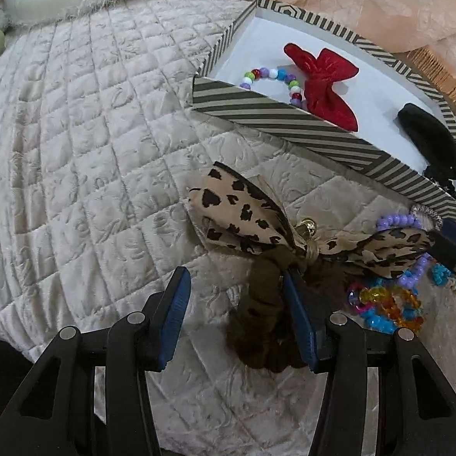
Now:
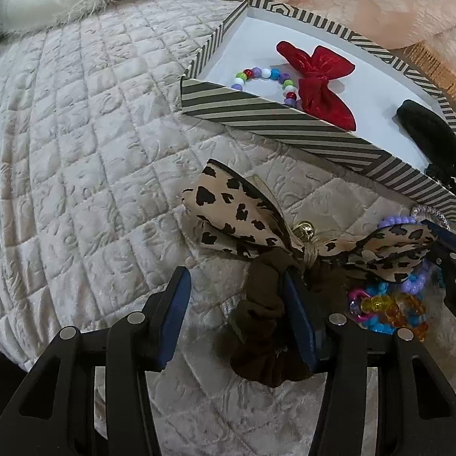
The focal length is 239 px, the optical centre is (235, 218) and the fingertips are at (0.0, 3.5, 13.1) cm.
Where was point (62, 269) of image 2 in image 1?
[73, 255]
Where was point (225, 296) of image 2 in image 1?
[230, 283]
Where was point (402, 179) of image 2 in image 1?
[401, 179]
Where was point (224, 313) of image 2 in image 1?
[230, 299]
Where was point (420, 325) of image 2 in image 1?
[415, 319]
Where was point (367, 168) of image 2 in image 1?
[367, 168]
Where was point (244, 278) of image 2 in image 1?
[248, 272]
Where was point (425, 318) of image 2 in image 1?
[420, 313]
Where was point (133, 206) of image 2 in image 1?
[145, 196]
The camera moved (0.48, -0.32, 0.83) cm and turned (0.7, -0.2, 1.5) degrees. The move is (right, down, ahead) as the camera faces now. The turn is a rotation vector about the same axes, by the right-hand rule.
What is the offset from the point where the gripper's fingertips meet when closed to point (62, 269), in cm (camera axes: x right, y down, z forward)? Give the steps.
In image 1: (73, 255)
Lens distortion: too large to triangulate
Depth: about 11.2 cm
Right of the camera: about -10.2 cm
Down from the camera: about 3.0 cm
Offset = (right, down, depth) - fingertips = (-10.2, 3.0, 11.2) - (0.0, 3.5, 13.1) = (-10.2, -0.5, -1.9) cm
If I closed now, would that point be between the fingertips? no
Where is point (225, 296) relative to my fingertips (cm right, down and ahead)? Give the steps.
In image 1: (230, 283)
Lens distortion: small
Without the rotation = (230, 283) rotated by (-0.7, 0.2, -1.5) degrees = (233, 286)
Parallax in y = 286 - 296 = -10 px
Pixels from centre = 286 - 218 = 68 px
Depth = (focal length * move down - pixels from centre * move ahead) / parallax = (239 * (-0.32) - 68 * 0.83) / (-10) = (-76.48 - 56.44) / (-10) = -132.92 / (-10) = 13.3 cm
Right of the camera: about -0.6 cm
Down from the camera: about 4.5 cm
Offset = (right, down, depth) - fingertips = (-0.6, 4.5, 13.3) - (0.0, 3.5, 13.1) = (-0.6, 1.0, 0.2) cm
If I closed now, would that point be between the fingertips? maybe
